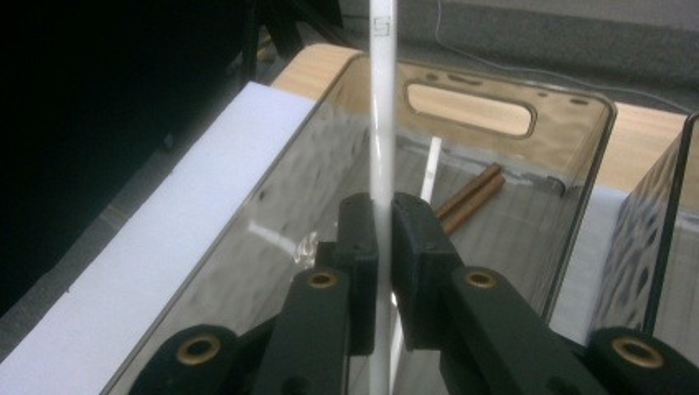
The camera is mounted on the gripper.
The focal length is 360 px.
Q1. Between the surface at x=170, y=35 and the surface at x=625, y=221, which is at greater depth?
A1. surface at x=170, y=35

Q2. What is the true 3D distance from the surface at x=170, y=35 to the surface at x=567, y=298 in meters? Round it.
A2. 1.33

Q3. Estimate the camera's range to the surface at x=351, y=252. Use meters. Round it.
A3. 0.08

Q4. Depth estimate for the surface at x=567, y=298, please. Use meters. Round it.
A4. 0.20

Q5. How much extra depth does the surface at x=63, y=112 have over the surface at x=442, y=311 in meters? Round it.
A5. 0.87

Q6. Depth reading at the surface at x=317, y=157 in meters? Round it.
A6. 0.24

